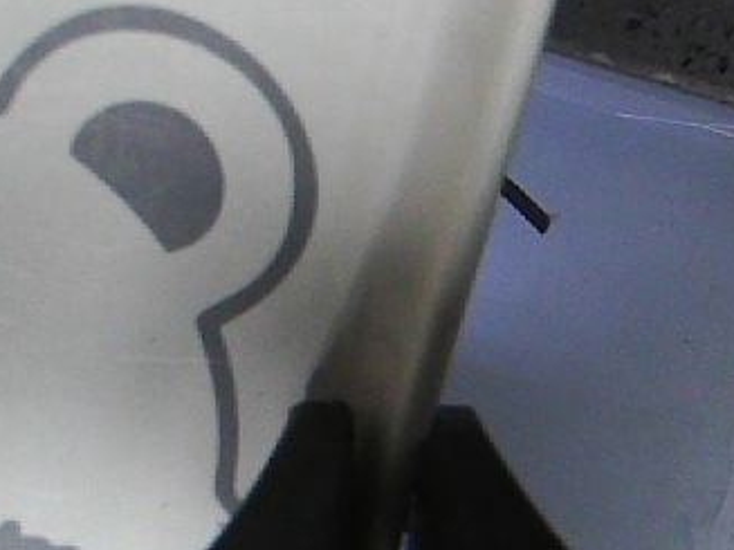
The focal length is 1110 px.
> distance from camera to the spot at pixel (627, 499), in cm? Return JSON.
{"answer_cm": 103.7}
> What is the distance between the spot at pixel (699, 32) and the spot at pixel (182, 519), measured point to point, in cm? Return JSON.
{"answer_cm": 13.7}
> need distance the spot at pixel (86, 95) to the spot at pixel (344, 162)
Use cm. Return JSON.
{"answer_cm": 3.0}
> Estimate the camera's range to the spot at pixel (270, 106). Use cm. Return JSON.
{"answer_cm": 12.3}
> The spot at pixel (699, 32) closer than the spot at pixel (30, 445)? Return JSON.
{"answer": false}
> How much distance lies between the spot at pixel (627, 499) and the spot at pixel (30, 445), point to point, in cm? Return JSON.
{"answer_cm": 96.1}
